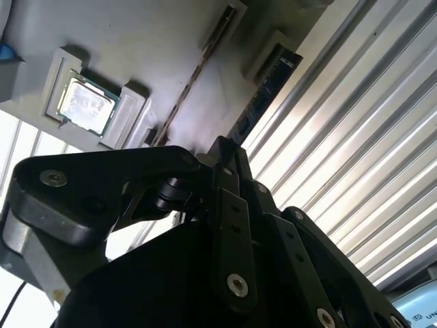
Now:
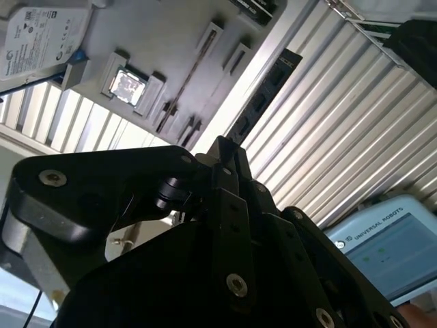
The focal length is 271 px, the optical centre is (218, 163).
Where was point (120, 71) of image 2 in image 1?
[73, 80]
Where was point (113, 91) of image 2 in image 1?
[63, 112]
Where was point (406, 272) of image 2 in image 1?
out of view
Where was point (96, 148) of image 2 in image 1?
hidden
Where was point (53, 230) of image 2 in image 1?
on the gripper
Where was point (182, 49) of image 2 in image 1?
[176, 44]
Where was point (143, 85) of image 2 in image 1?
[111, 103]
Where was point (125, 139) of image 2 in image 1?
hidden
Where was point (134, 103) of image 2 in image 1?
[100, 131]
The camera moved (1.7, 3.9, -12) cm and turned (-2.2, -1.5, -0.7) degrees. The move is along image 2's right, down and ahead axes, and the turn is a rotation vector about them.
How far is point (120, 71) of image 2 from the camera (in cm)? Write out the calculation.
In image 1: (73, 80)
Lens distortion: small
Without the rotation = (73, 80) rotated by (2.2, 1.5, 0.7) degrees = (81, 68)
Disparity in x = 81 − 120 = -39 px
Pixels from centre = 81 − 218 = -137 px
Depth = (focal length × move right − pixels from centre × move ahead) ÷ disparity = (271 × 1.7 − (-137) × (-12)) ÷ (-39) = (460.7 − 1644) ÷ (-39) = -1183.3 ÷ (-39) = 30.3 cm
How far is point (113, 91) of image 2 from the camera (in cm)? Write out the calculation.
In image 1: (63, 112)
Lens distortion: small
Without the rotation = (63, 112) rotated by (2.2, 1.5, 0.7) degrees = (72, 100)
Disparity in x = 72 − 113 = -41 px
Pixels from centre = 72 − 218 = -146 px
Depth = (focal length × move right − pixels from centre × move ahead) ÷ disparity = (271 × 1.7 − (-146) × (-12)) ÷ (-41) = (460.7 − 1752) ÷ (-41) = -1291.3 ÷ (-41) = 31.5 cm
